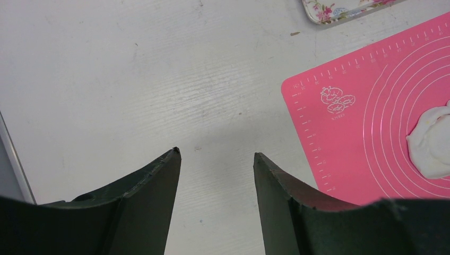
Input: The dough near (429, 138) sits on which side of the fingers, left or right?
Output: right
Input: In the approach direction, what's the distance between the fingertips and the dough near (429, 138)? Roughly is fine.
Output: approx. 4 inches
